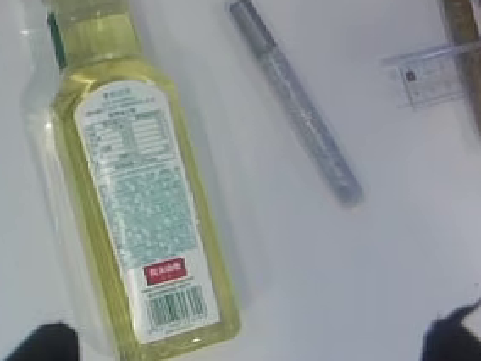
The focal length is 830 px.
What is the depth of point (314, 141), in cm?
45.3
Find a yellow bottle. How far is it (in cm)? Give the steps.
Pixel: (131, 199)
Opposite edges: (62, 168), (186, 134)
Size in pixels = sqrt((186 - 62)^2 + (168 - 134)^2) = 129 px
Physical size: about 5.9 cm
Depth = focal length * physical size / size in pixels = 830 * 5.9 / 129 = 38.0 cm
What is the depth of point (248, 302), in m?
0.439
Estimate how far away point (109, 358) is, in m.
0.419
